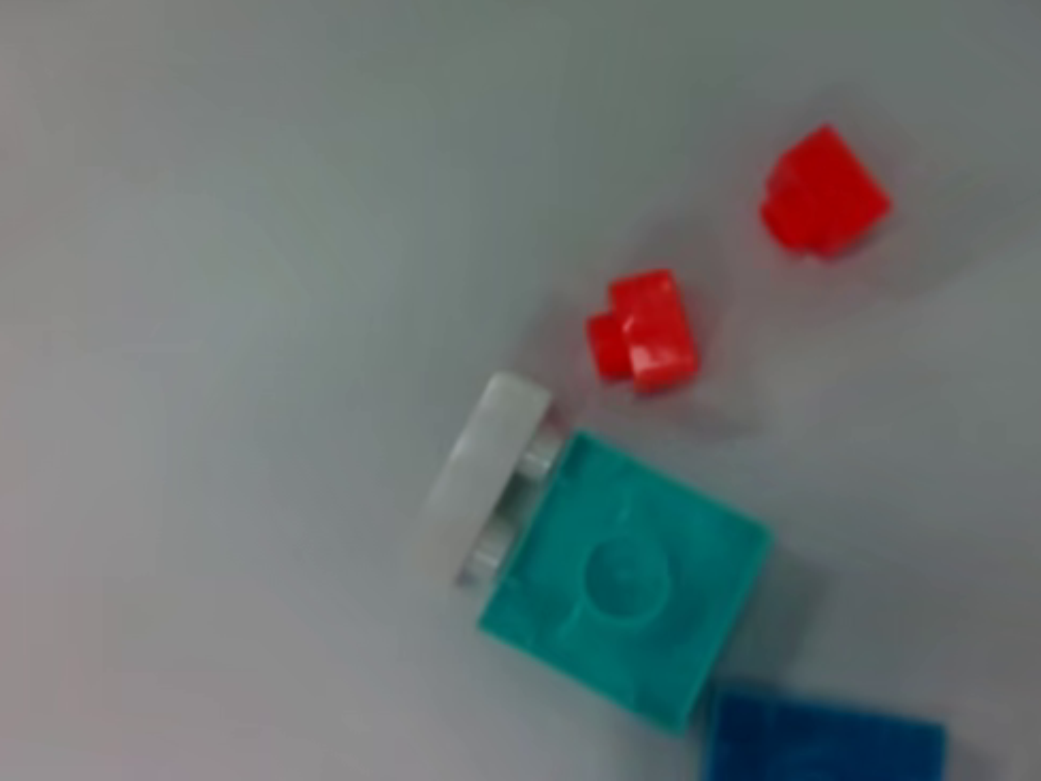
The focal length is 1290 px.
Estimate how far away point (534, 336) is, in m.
0.201
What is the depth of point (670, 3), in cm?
21.1
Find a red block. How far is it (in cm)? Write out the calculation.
Pixel: (822, 203)
Opposite edges: (782, 156), (853, 244)
Size in the image = √((853 - 782)² + (244 - 156)²) = 113 px
Physical size ≈ 1.7 cm
Depth = focal length × physical size / size in the image = 1290 × 1.7 / 113 = 19.4 cm
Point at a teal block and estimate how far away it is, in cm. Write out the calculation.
Pixel: (628, 579)
Opposite edges: (526, 529), (729, 635)
Size in the image = √((729 - 526)² + (635 - 529)²) = 229 px
Physical size ≈ 3.2 cm
Depth = focal length × physical size / size in the image = 1290 × 3.2 / 229 = 18.0 cm
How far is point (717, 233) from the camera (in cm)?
20.4
